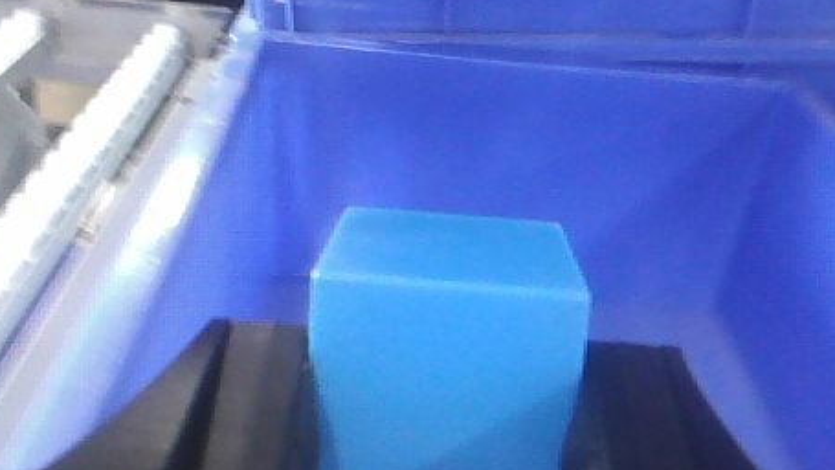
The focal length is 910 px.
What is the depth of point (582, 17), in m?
0.571
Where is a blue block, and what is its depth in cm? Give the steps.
Pixel: (446, 316)
Edge pixels: (315, 363), (577, 382)
Apparent size = √((577 − 315)² + (382 − 363)²) = 263 px
Physical size ≈ 3.3 cm
Distance = focal length × physical size / apparent size = 910 × 3.3 / 263 = 11.4 cm
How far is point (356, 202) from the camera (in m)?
0.593
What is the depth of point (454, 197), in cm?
59.3
